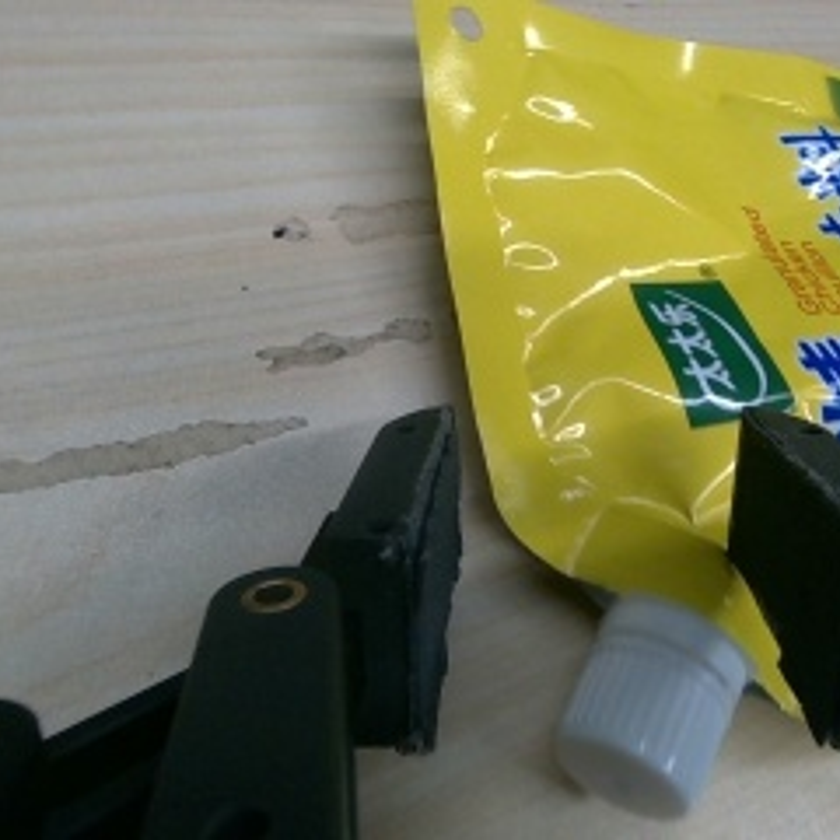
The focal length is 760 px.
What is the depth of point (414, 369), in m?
0.133
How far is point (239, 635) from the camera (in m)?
0.061
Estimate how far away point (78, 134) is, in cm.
13.2
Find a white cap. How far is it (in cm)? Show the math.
Position in the image: (649, 715)
Opposite edges: (583, 678), (721, 737)
Apparent span = √((721 - 583)² + (737 - 678)²) = 150 px
Physical span ≈ 1.9 cm
Depth = focal length × physical span / apparent span = 760 × 1.9 / 150 = 9.6 cm
